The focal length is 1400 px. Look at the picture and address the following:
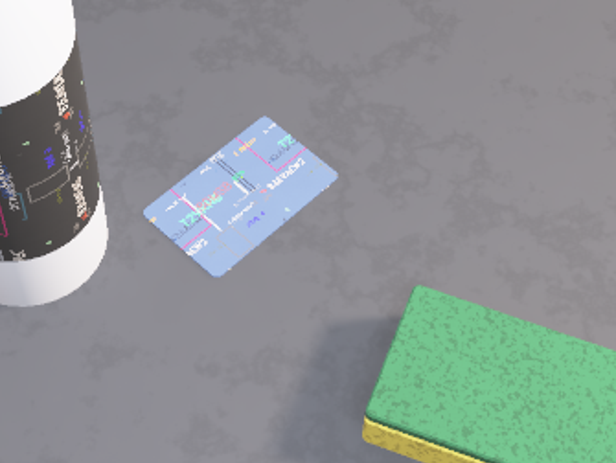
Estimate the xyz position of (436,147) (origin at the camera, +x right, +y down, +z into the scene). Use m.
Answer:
(0.066, -0.043, 0.717)

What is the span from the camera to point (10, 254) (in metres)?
0.621

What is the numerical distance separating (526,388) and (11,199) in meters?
0.235

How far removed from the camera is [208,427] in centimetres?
63.0

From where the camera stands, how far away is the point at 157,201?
0.693 meters

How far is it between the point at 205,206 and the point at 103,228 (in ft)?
0.176

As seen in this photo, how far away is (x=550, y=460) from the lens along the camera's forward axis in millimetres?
596

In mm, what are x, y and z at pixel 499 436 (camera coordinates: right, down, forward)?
(81, 87, 601)

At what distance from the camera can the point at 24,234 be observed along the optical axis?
2.001 feet

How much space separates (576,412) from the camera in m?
0.608

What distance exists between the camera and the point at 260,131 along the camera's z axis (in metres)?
0.719

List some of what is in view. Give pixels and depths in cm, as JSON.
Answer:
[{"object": "sponge", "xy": [504, 403], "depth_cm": 60.9}, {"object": "card", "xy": [239, 195], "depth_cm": 69.7}]

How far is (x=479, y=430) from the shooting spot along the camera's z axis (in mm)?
602
